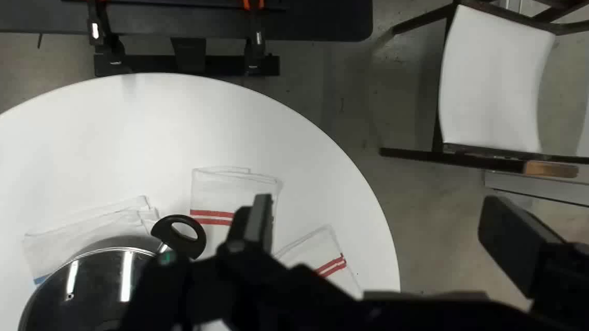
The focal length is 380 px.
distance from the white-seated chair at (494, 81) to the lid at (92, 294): 115.3 cm
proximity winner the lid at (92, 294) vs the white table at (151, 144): the lid
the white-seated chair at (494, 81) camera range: 113.6 cm
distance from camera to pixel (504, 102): 114.7 cm
